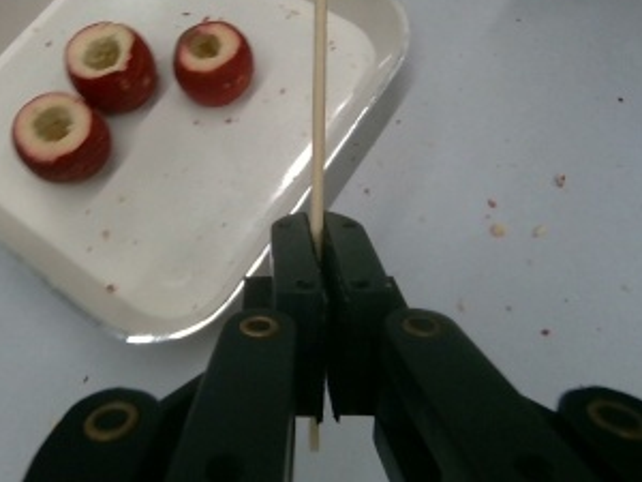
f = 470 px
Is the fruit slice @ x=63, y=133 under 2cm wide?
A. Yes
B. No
B. No
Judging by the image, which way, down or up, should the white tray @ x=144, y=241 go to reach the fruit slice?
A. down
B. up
B. up
